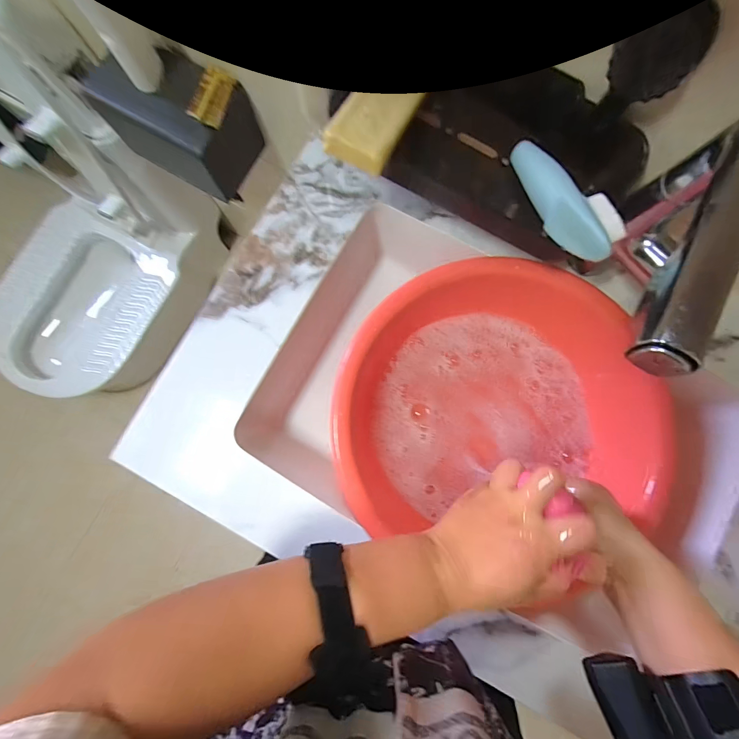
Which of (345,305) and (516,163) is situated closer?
(516,163)

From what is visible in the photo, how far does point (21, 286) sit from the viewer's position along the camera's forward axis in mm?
983

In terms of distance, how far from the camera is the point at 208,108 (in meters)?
0.489

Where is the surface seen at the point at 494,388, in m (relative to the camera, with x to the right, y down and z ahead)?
(0.164, 0.025, 0.473)

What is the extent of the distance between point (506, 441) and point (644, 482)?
0.145 metres

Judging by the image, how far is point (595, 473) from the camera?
0.445m

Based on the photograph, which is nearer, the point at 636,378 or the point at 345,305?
the point at 636,378

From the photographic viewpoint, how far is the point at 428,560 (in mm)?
255

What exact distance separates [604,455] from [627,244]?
9.60 inches

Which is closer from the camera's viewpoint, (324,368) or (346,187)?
(346,187)

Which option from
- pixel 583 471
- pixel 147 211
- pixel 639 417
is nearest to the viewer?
pixel 639 417

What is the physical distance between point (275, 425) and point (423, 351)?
0.723ft

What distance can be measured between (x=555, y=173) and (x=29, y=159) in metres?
1.071

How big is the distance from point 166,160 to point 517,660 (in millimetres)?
808

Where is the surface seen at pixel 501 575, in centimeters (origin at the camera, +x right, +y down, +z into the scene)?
(9.1, 14.2, 24.9)

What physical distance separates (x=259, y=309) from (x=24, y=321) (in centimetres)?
104.0

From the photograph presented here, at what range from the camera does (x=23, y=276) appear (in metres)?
0.980

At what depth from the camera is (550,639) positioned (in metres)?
0.366

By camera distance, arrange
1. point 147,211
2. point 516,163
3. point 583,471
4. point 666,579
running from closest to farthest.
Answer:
point 666,579 → point 516,163 → point 583,471 → point 147,211

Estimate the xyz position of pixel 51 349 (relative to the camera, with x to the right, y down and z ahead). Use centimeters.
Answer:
(-91.2, -5.8, 103.6)

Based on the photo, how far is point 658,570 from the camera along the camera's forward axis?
275 millimetres

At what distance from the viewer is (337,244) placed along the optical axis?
0.409m

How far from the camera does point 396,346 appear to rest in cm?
47.2
